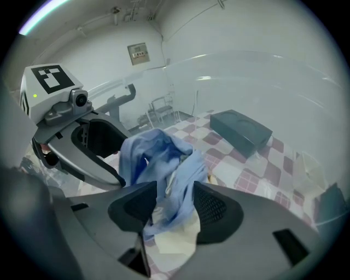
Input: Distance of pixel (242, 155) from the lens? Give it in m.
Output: 0.246 m
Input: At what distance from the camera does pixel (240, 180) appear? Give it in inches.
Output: 7.4 in
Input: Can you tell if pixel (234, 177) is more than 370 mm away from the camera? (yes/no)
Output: No
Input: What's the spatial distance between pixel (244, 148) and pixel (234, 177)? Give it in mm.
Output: 110 mm
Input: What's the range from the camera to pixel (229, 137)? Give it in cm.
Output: 29.3 cm
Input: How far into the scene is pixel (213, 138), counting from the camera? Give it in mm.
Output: 341 mm
